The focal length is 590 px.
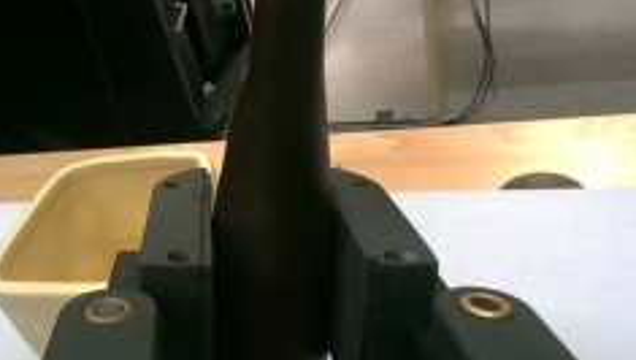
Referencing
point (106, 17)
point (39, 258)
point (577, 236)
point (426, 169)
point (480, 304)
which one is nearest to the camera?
point (480, 304)

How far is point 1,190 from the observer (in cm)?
51.1

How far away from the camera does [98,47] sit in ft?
4.225

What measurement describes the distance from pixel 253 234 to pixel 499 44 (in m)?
1.968

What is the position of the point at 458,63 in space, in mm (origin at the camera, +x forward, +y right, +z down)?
(1880, 408, -341)

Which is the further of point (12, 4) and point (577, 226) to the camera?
point (12, 4)

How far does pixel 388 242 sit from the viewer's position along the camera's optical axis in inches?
3.34

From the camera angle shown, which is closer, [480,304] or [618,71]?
[480,304]

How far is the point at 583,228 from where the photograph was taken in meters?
0.330

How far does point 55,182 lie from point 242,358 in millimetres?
194

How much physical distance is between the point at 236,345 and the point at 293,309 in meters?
0.011

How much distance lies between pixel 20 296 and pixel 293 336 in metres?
0.149

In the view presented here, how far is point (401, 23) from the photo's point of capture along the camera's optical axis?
2175 mm

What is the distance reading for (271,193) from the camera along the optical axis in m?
0.089

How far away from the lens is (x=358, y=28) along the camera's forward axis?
7.339ft

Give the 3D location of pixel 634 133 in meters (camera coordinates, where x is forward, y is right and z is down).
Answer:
(0.420, 0.201, -0.028)

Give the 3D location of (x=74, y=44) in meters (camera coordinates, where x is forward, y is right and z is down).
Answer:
(1.273, -0.542, -0.304)

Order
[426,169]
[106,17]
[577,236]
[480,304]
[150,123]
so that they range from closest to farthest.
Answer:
[480,304], [577,236], [426,169], [106,17], [150,123]

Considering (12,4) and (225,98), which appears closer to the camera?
(12,4)

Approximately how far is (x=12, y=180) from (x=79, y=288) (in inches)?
15.48

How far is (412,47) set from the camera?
202.4 cm

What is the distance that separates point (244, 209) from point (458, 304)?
33 mm

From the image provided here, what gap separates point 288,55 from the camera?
9.1 centimetres
